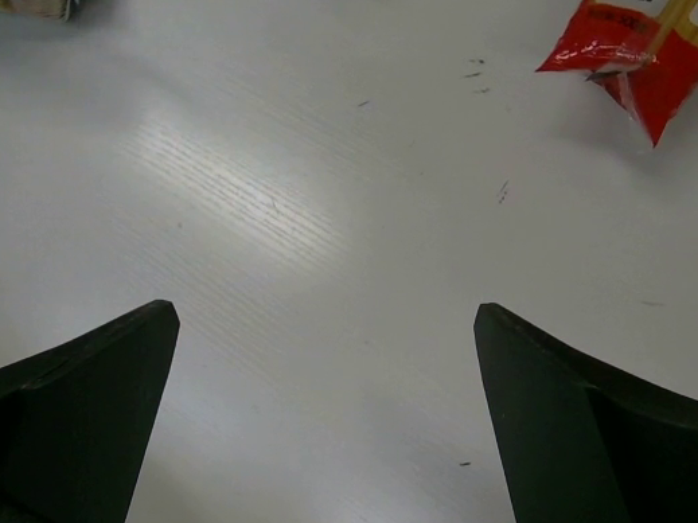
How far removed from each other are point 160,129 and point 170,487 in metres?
0.258

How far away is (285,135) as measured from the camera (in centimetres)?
38.4

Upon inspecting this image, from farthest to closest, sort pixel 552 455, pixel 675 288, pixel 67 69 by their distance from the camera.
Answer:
pixel 67 69 > pixel 675 288 > pixel 552 455

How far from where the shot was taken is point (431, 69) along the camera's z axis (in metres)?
0.378

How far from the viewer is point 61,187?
39.7cm

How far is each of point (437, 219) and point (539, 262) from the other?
0.075 metres

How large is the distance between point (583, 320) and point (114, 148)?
14.14 inches

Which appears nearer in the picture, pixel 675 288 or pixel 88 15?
pixel 675 288

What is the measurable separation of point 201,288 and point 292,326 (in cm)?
7.2

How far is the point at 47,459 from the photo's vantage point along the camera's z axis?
88 millimetres

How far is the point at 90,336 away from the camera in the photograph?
113mm

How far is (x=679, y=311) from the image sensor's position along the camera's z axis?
347 mm

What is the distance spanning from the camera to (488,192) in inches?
14.42

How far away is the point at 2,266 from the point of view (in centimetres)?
39.5

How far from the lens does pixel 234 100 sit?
15.37 inches

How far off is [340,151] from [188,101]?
123 mm

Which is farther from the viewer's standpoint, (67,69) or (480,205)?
(67,69)

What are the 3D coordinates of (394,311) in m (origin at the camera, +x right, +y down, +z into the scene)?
(0.031, 0.034, 0.365)

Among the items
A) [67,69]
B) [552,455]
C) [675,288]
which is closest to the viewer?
[552,455]

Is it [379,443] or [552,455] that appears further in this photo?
[379,443]

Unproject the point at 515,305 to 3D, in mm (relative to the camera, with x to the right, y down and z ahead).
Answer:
(112, 30, 357)

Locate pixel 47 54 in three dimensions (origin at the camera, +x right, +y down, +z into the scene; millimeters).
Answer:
(-239, -164, 408)

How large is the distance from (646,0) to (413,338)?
0.237 m
